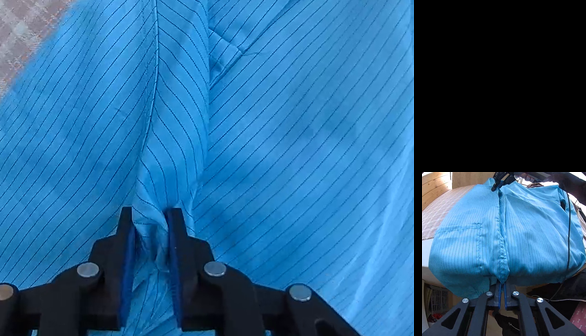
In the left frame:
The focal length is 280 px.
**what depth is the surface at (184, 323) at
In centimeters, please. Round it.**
Roughly 7 cm from the viewpoint.

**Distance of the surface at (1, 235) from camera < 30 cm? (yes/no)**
Yes.

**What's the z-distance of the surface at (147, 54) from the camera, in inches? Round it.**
Its depth is about 4 in.

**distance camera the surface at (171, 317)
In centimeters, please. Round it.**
About 11 cm from the camera.

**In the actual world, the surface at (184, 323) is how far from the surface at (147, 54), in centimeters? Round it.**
10 cm or so.

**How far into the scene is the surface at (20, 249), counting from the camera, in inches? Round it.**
5 in.

